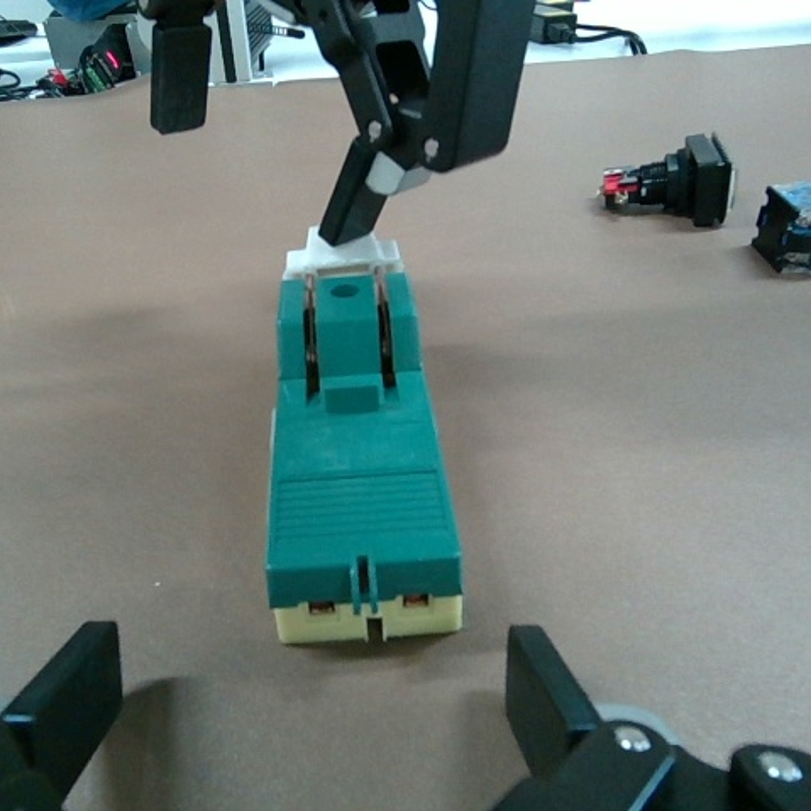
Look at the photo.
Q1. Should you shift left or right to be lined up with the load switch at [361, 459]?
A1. right

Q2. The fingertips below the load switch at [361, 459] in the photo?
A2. yes

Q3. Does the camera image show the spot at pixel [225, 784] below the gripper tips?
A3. yes

